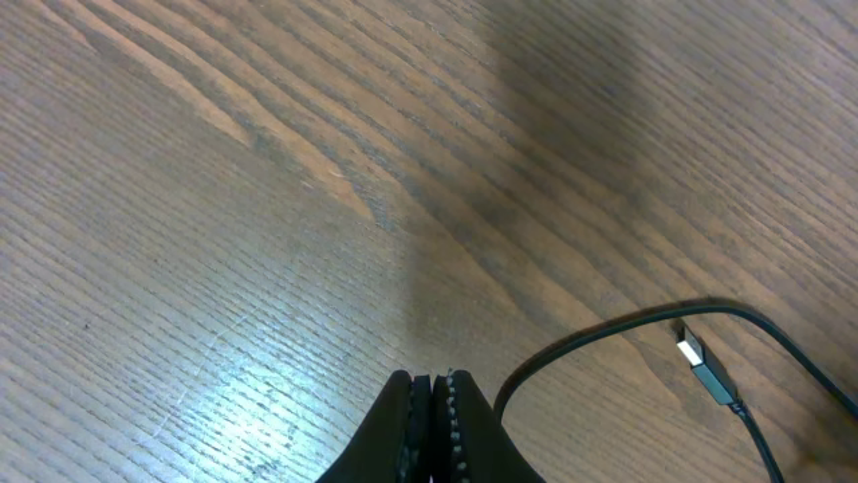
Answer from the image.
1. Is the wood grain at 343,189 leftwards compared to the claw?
yes
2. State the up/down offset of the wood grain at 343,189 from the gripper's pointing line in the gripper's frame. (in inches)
up by 0.4 inches
